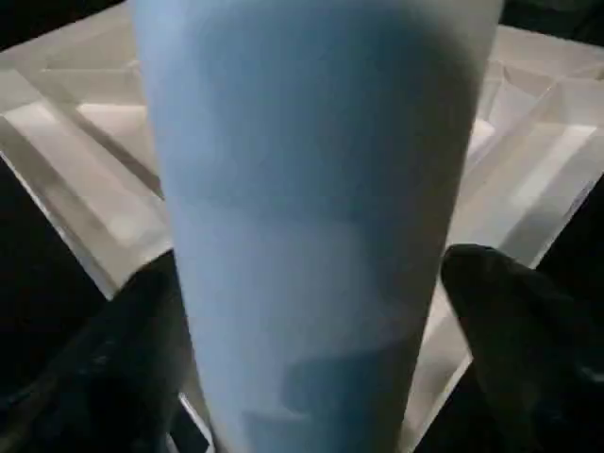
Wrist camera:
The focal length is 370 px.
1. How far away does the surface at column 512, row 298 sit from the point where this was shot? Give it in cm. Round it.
Roughly 7 centimeters.
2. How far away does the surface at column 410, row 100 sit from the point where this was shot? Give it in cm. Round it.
Roughly 4 centimeters.
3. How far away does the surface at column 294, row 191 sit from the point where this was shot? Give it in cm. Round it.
Roughly 5 centimeters.
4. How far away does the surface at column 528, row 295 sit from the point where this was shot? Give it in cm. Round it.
Roughly 7 centimeters.
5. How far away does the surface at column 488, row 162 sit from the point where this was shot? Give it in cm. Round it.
Roughly 24 centimeters.
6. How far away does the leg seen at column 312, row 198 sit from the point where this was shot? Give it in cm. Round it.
Roughly 5 centimeters.
